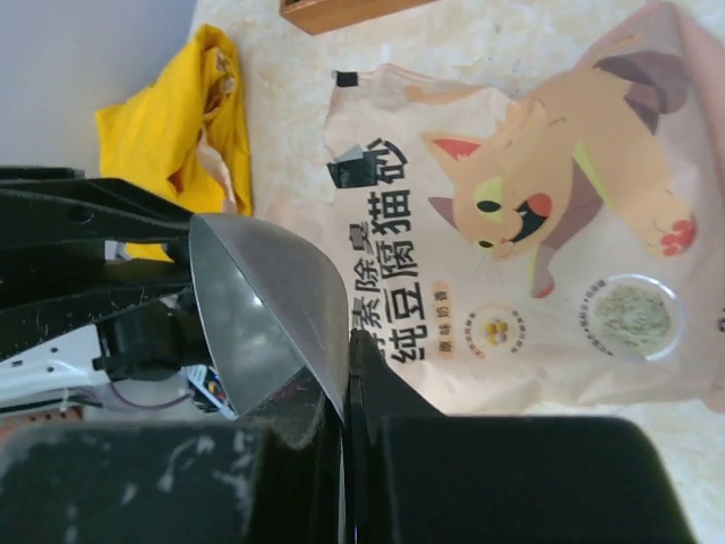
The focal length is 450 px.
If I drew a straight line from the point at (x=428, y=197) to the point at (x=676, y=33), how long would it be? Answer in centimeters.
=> approximately 18.7 centimeters
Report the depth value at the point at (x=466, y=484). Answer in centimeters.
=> approximately 3.1 centimeters
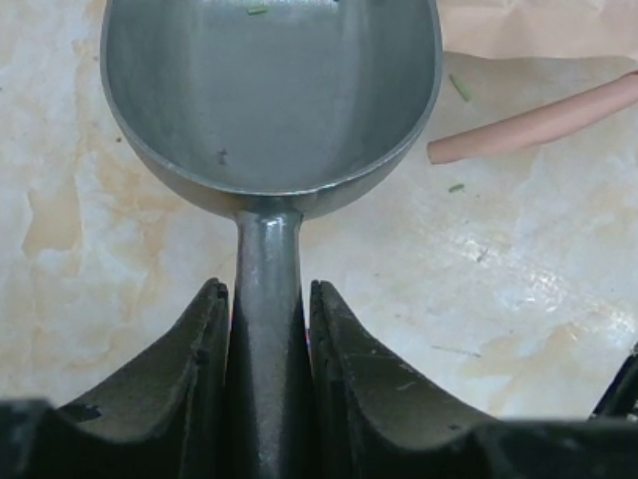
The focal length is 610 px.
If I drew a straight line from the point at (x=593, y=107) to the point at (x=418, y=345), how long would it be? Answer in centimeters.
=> approximately 12.9 centimeters
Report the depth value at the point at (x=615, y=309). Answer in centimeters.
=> approximately 25.6 centimeters
